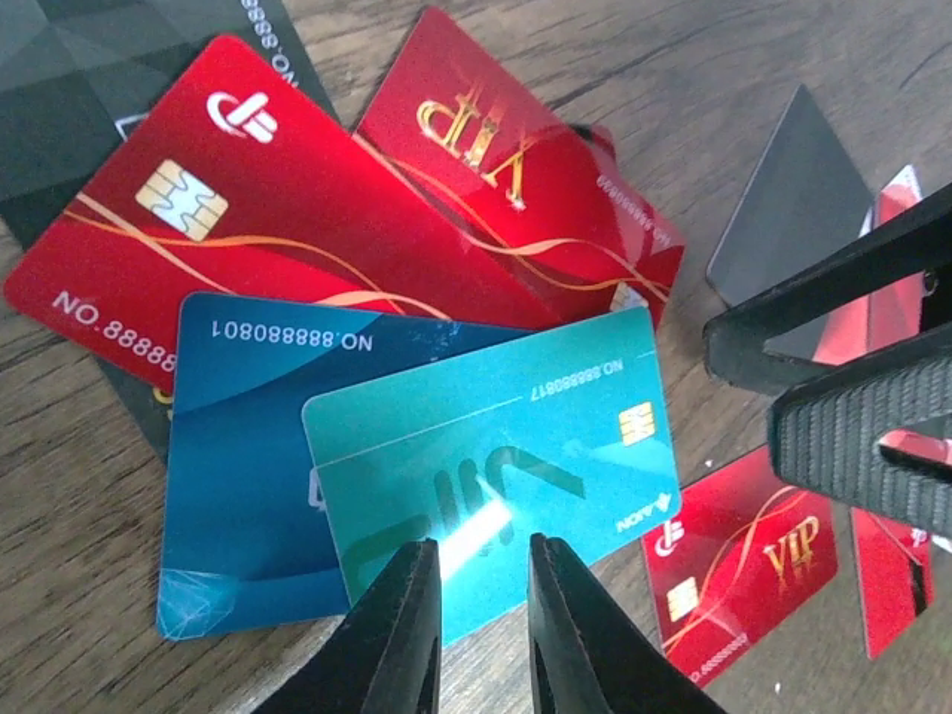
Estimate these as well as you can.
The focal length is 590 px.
If someone dragged the red card at (546, 204) to the black card at (87, 66), would that drag bring the object closer to the camera or farther from it? -> closer
Which direction, right or left, would a robot push the red card at (546, 204) to get it to the black card at (87, 66)? -> left
